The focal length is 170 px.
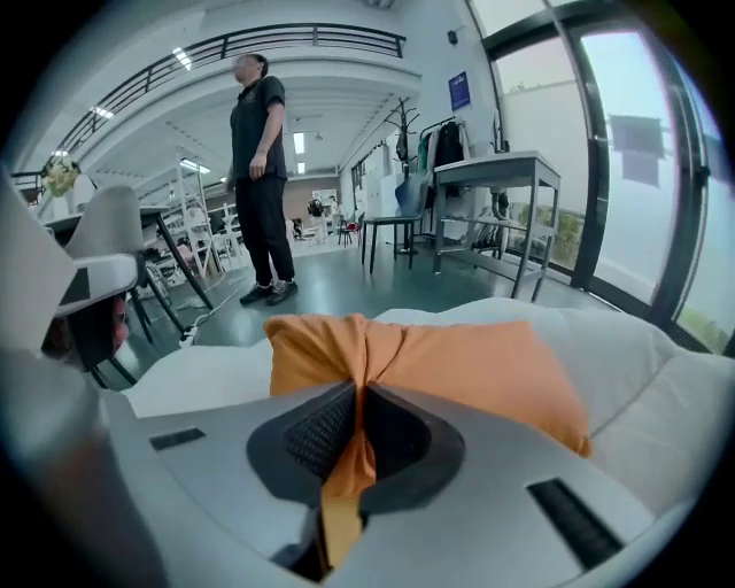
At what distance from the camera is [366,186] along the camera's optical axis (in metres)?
3.00

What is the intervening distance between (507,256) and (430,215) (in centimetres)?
110.3

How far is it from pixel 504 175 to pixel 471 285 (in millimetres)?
703

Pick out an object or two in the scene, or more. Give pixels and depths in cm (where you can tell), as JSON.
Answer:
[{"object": "orange pillow", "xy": [459, 368]}, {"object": "person", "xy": [262, 172], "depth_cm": 68.7}]

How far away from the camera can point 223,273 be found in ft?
5.89

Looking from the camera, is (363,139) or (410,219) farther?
(363,139)

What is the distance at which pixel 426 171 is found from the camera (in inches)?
43.25

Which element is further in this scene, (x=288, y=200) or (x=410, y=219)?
(x=288, y=200)

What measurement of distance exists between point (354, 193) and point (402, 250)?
3.42m

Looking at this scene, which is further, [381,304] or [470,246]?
[470,246]

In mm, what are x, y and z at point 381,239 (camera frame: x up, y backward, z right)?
(989, -2863, 264)

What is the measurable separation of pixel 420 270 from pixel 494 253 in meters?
1.09

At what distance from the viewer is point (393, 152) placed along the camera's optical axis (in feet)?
6.76

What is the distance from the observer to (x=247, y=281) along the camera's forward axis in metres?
1.42

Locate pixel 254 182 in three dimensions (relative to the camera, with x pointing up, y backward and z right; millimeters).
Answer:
(626, -739, -607)

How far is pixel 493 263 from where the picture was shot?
1021 mm

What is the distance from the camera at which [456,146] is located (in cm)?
115.8

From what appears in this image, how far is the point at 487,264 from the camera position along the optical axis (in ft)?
3.28
